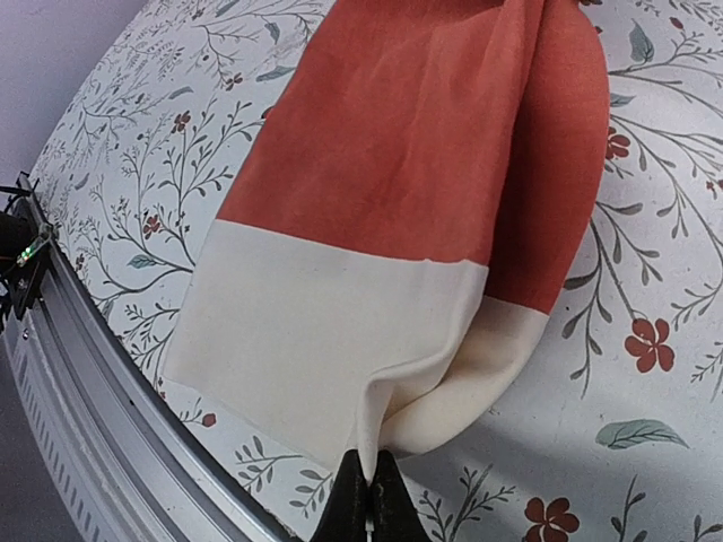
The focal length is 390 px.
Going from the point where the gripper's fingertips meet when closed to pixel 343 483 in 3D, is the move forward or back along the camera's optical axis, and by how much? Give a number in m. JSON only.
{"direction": "back", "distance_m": 0.019}

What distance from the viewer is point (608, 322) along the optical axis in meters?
0.103

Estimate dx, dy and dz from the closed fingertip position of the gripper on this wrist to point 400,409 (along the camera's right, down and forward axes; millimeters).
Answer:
(10, -11, 14)

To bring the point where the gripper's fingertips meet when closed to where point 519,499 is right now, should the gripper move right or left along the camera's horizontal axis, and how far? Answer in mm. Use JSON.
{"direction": "right", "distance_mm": 46}

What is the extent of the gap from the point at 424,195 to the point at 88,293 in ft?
0.750

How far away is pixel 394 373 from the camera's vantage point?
0.347ft

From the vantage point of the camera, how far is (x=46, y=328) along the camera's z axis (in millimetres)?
232

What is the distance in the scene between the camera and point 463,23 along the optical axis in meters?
0.139

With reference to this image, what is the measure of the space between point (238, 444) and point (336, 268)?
82 mm

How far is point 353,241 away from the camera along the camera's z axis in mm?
139

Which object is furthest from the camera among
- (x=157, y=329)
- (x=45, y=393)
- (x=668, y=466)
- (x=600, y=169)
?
(x=45, y=393)

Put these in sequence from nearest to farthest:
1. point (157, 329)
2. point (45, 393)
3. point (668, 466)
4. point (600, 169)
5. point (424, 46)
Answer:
point (668, 466)
point (600, 169)
point (424, 46)
point (157, 329)
point (45, 393)

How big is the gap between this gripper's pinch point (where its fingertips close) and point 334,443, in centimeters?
3.1

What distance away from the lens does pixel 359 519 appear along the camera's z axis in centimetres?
6.3

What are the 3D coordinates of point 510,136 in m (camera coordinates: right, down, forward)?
(0.046, -0.042, 0.110)

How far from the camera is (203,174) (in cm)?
19.7

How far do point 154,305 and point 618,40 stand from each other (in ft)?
0.863

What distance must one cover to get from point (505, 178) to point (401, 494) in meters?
0.095

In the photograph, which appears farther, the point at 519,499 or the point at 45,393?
the point at 45,393

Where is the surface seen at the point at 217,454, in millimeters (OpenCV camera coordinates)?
(-61, 78, 141)

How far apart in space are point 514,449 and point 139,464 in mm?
174

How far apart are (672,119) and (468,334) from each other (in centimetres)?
11.9

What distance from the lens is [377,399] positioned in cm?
10.6

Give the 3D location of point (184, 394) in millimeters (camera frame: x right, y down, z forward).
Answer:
(-82, 57, 157)

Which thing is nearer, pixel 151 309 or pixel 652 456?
pixel 652 456

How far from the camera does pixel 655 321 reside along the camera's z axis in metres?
0.096

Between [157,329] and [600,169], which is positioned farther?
[157,329]
